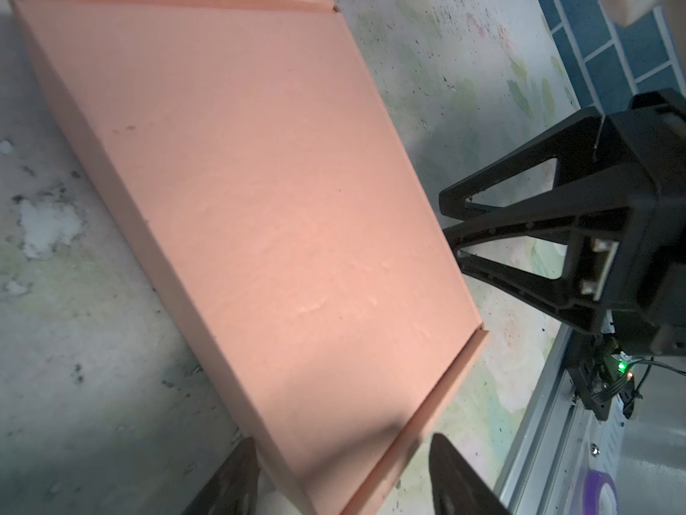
Operator: How far off is the spot at (336, 249) from whoever took this picture?
Robot: ~10 cm.
Operator: How long would a straight line from the spot at (631, 171) to the spot at (440, 464) be?
Robot: ~12 cm.
Operator: From this vantage point, how far off is the spot at (440, 464)?
Robot: ~8 cm.
Operator: How far are the spot at (148, 94) and the spot at (43, 110) from each other?
Robot: ~5 cm.
Operator: Checking: how far is the spot at (71, 158) from my camera right now?
Robot: ~10 cm.
Operator: Where along the depth axis is the spot at (631, 171), counting from the camera?
Robot: ~11 cm.
